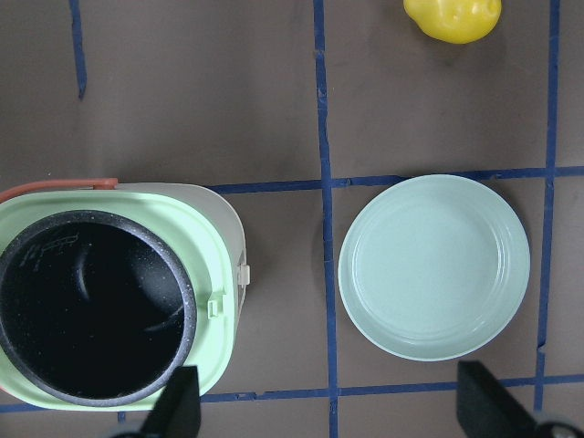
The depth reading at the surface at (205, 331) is 11.5 inches.
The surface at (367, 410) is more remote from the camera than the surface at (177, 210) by 8.1 inches.
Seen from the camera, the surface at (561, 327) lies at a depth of 18.7 inches.
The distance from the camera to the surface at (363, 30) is 16.7 inches.
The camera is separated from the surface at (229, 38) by 16.7 inches.
